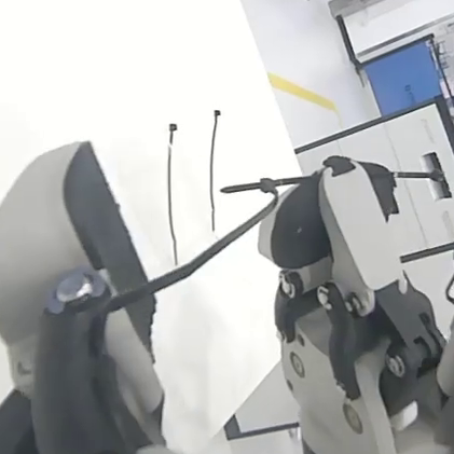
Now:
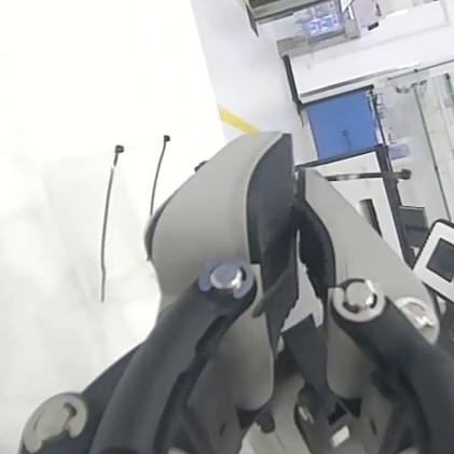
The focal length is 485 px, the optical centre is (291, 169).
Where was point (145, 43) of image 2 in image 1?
[190, 23]
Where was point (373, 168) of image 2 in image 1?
[435, 122]
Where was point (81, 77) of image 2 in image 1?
[132, 64]
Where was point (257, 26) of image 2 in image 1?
out of view
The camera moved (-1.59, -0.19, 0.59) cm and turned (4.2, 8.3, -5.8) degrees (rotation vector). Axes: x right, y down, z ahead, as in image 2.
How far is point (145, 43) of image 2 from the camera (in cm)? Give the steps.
Same point in image 1: (190, 23)
Lens distortion: small
With the camera's turn undone = (190, 23) rotated by (-4.2, -8.3, 5.8) degrees = (131, 43)
Shift in x = 131 - 145 = -14 px
Pixels from centre = 131 - 291 = -160 px
Depth = (focal length · move right - pixels from centre · move ahead) / shift = (485 · (-1.59) - (-160) · 0.59) / (-14) = (-771.15 - (-94.4)) / (-14) = -676.75 / (-14) = 48.3 cm
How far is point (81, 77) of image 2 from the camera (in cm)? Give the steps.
Same point in image 1: (132, 64)
Lens distortion: small
With the camera's turn undone = (132, 64) rotated by (-4.2, -8.3, 5.8) degrees = (63, 76)
Shift in x = 63 - 81 = -18 px
Pixels from centre = 63 - 291 = -228 px
Depth = (focal length · move right - pixels from centre · move ahead) / shift = (485 · (-1.59) - (-228) · 0.59) / (-18) = (-771.15 - (-134.52)) / (-18) = -636.63 / (-18) = 35.4 cm
